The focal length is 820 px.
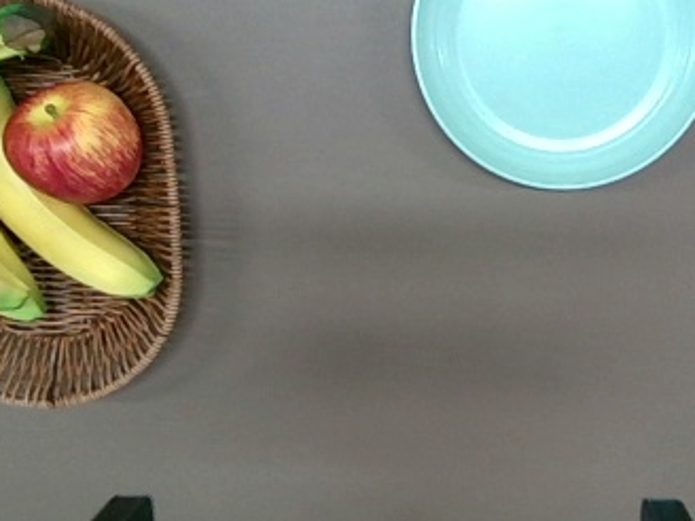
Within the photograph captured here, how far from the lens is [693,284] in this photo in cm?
55.5

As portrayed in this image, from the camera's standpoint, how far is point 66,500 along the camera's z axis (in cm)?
65.2

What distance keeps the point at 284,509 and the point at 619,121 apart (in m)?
0.373

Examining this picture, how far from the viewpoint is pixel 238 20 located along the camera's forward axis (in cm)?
54.4

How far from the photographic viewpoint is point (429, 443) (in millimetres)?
608

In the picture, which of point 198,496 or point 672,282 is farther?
point 198,496

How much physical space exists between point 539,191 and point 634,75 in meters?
0.100

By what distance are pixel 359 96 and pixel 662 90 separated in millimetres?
201

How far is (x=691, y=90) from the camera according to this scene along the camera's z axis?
502 mm

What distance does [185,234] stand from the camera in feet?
1.925

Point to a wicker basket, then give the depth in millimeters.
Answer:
[83, 344], 602 millimeters

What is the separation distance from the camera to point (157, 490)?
0.641 metres

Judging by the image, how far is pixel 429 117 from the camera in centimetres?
54.7

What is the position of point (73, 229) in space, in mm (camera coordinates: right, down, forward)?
(-171, -21, 544)

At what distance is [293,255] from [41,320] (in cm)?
18.2

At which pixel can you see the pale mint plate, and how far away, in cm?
(564, 26), 51.5 cm

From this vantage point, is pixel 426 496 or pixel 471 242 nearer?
pixel 471 242

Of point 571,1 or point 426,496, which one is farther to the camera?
point 426,496

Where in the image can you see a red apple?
[75, 140]

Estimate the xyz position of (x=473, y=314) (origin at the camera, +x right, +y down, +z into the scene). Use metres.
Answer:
(0.090, 0.038, 0.579)
